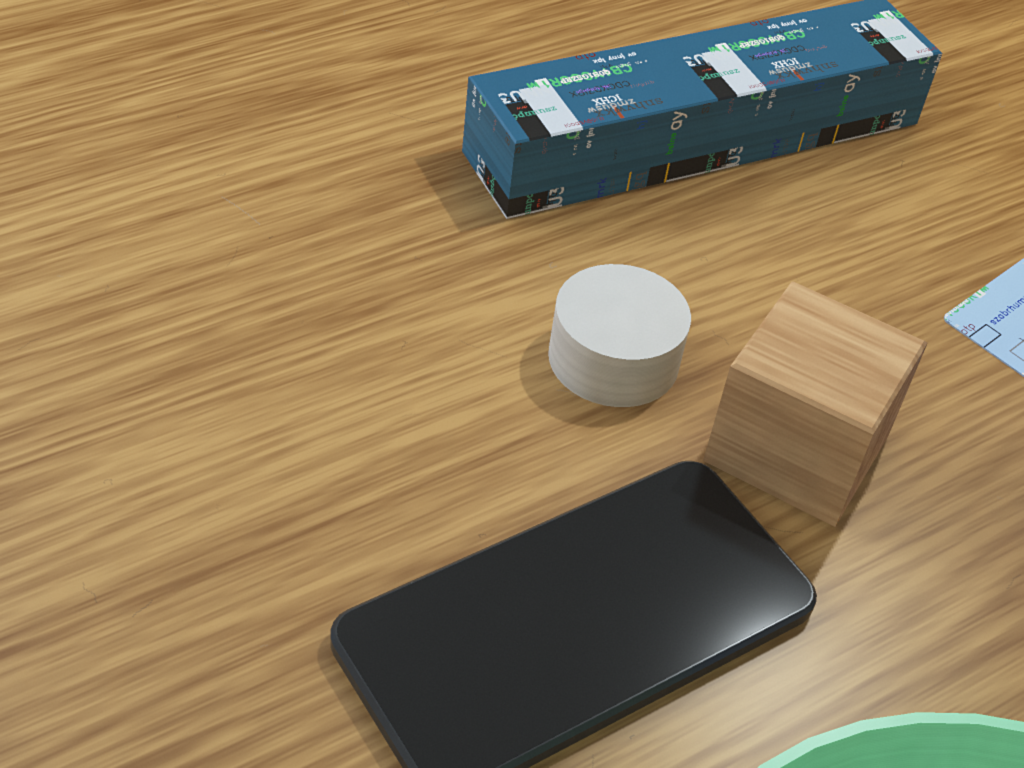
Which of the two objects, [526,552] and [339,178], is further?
[339,178]

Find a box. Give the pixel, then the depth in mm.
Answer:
(693,104), 592 mm

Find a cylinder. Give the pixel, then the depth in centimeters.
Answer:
(618, 335), 51.9 centimeters

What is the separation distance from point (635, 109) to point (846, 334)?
0.474ft

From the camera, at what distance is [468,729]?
0.427 metres

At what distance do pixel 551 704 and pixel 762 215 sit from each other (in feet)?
0.839

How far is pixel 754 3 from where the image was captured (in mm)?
718

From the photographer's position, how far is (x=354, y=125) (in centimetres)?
62.5

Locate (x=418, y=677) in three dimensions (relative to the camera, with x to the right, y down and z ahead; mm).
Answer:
(-27, 86, 437)

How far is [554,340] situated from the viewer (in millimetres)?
531

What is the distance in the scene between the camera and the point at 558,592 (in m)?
0.462

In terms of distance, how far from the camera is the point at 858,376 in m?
0.480

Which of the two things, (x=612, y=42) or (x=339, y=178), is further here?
(x=612, y=42)

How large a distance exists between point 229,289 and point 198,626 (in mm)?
148

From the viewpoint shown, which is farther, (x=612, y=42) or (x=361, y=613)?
(x=612, y=42)

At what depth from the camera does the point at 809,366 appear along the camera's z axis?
0.481 m

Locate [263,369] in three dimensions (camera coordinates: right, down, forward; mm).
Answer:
(-88, -5, 526)

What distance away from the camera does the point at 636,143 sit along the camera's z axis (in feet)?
1.946

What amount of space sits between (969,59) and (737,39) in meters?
0.144
